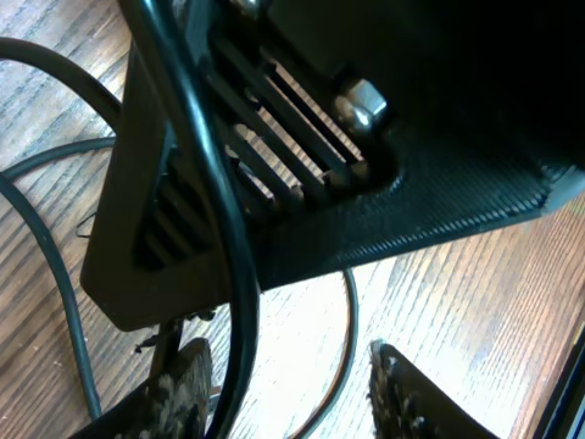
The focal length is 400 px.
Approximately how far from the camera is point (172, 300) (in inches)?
2.79

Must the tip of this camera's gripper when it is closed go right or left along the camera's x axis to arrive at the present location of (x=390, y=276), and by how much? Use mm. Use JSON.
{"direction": "right", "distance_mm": 55}

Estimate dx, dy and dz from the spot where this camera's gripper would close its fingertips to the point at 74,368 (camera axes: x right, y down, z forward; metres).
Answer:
(-0.086, 0.025, 0.061)

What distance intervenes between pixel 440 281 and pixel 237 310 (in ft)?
0.658

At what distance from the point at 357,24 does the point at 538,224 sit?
281 mm

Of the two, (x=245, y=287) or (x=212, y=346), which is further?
(x=212, y=346)

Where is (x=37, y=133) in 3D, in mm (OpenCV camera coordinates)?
(-95, -32, 147)

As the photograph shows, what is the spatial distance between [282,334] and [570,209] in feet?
0.792

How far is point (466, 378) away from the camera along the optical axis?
0.252 m

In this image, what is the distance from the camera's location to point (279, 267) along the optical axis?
6.2cm

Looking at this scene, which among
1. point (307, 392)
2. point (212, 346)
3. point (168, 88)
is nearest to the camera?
point (168, 88)

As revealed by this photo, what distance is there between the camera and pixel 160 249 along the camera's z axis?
2.81 inches

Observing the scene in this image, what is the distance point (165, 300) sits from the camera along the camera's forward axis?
71mm

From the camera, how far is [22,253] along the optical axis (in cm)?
14.7

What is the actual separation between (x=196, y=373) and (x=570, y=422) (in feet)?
1.056

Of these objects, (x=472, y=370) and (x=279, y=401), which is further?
(x=472, y=370)

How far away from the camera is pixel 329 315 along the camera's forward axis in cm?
20.6

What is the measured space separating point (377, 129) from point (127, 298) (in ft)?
0.181

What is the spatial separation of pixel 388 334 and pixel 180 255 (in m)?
0.179

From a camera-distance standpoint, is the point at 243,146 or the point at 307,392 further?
the point at 307,392

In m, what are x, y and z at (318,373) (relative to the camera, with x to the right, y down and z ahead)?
(0.014, 0.080, 0.204)

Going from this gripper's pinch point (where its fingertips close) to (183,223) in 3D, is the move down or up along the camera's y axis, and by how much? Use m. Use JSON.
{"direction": "up", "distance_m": 0.033}

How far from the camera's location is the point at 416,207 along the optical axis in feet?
0.166

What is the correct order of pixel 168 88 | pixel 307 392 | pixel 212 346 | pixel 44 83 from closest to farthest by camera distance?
pixel 168 88, pixel 44 83, pixel 212 346, pixel 307 392

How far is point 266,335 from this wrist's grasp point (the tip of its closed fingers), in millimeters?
99

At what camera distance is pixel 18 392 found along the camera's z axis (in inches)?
5.84

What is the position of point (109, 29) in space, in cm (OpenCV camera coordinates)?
(-7.2, -7.5, 15.5)
